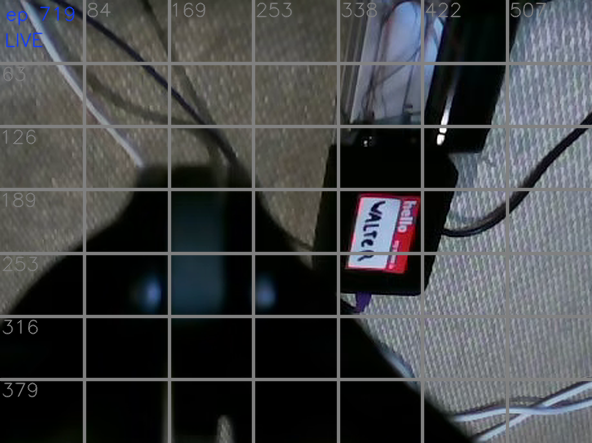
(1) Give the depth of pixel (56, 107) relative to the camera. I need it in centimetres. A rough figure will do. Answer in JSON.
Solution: {"estimate_cm": 60}
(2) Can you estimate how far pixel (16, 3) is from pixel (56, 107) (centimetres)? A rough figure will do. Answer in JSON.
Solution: {"estimate_cm": 9}
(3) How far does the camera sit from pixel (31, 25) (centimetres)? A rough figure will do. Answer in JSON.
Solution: {"estimate_cm": 56}
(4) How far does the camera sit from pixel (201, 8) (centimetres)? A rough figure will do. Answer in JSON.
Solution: {"estimate_cm": 58}
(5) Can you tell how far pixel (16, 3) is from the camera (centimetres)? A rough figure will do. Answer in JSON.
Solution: {"estimate_cm": 55}
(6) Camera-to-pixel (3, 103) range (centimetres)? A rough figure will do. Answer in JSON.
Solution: {"estimate_cm": 59}
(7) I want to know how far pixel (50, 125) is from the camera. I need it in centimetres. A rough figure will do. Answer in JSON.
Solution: {"estimate_cm": 60}
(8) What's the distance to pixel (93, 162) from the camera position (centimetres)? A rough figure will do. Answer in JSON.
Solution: {"estimate_cm": 62}
